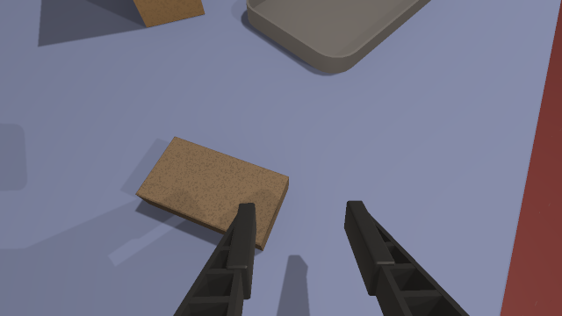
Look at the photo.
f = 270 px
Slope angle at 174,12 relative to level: 90°
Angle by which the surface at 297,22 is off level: 0°
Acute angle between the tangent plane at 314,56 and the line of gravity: 1°
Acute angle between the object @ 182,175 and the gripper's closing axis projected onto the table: 23°
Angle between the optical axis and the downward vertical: 28°
